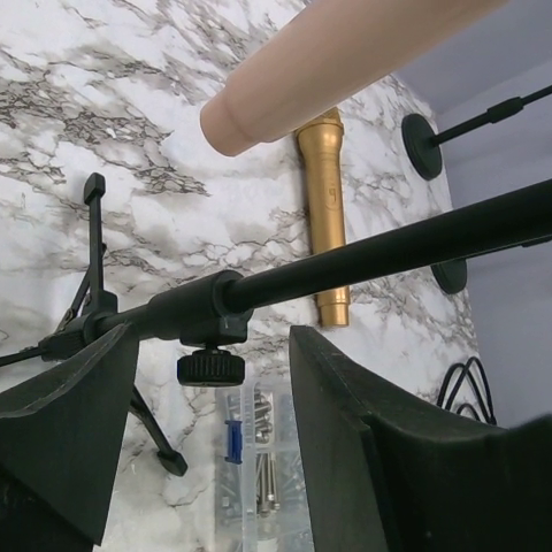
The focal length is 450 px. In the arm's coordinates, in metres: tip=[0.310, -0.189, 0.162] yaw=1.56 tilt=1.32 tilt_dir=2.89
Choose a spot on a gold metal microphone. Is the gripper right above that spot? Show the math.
Gold metal microphone: pixel (320, 137)
Where the gripper would land: (216, 338)
Gap right in the image ≈ 0.220 m
Gap up in the image ≈ 0.256 m
Image right, in the arm's axes = (cos(yaw), sin(yaw)) = (cos(1.56), sin(1.56)) = (0.011, 1.000)
Image up, in the arm's axes = (-sin(yaw), cos(yaw)) = (-1.000, 0.011)
Move = gap right × image right + gap up × image up = 0.220 × (0.011, 1.000) + 0.256 × (-1.000, 0.011) = (-0.254, 0.223) m
New position = tip + move = (0.310, -0.189) + (-0.254, 0.223) = (0.056, 0.034) m
Length of the move = √((-0.254)² + 0.223²) = 0.338 m
Lined up (within 0.02 m)? 0.338 ≥ 0.02, so no
